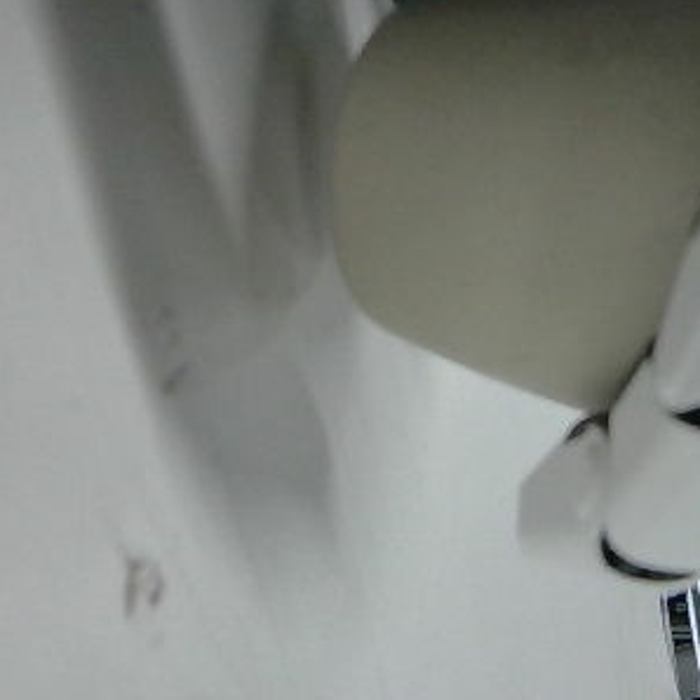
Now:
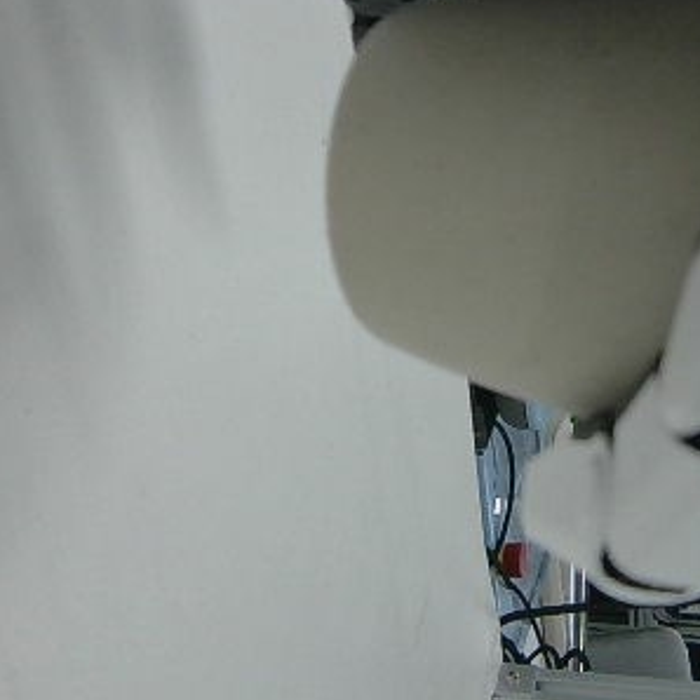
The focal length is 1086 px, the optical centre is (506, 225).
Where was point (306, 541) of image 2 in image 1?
out of view
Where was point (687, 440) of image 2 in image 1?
on the gripper
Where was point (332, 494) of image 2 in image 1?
[604, 661]
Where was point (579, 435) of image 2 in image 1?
on the gripper
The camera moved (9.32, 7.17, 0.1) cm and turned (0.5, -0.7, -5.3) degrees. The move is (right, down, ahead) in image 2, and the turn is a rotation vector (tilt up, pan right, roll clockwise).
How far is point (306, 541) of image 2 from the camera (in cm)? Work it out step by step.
Same point in image 1: out of view, so can't triangulate
Depth by eye ≈ 38.9 cm
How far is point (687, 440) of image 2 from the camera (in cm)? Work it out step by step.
Same point in image 1: it moves with the camera, so can't triangulate
Depth by eye ≈ 9.0 cm
